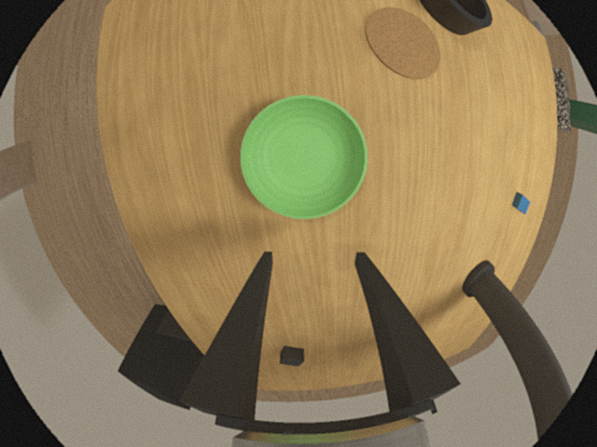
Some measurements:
depth at the block at (291, 356) ... 351 millimeters
spatial distance the block at (291, 356) to the bowl at (303, 156) ... 373 millimeters
the coaster at (403, 43) observed depth ... 141 millimeters
nearer item, the surface at (389, 237) vs the bowl at (303, 156) ... the bowl at (303, 156)
